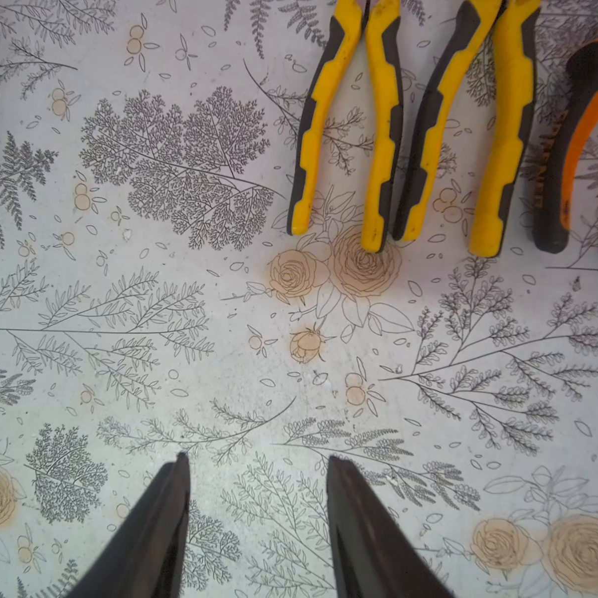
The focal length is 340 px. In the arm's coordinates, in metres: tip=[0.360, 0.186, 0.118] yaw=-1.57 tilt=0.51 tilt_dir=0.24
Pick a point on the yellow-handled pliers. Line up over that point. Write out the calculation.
Yellow-handled pliers: pixel (378, 21)
Spot straight below the gripper: (279, 389)
Offset right in the picture ~ 0.052 m
Offset up in the picture ~ 0.184 m
Picture right, in the arm's axes = (cos(yaw), sin(yaw)) = (cos(-1.57), sin(-1.57)) = (0.001, -1.000)
Picture up, in the arm's axes = (-sin(yaw), cos(yaw)) = (1.000, 0.001)
Move = offset right * picture right + offset up * picture up = 0.052 * (0.001, -1.000) + 0.184 * (1.000, 0.001) = (0.184, -0.052) m
Target = tip + move = (0.360, 0.186) + (0.184, -0.052) = (0.544, 0.134) m
Distance to move = sqrt(0.184**2 + (-0.052)**2) = 0.191 m
Lined up already (within 0.02 m)? 0.191 >= 0.02, so no
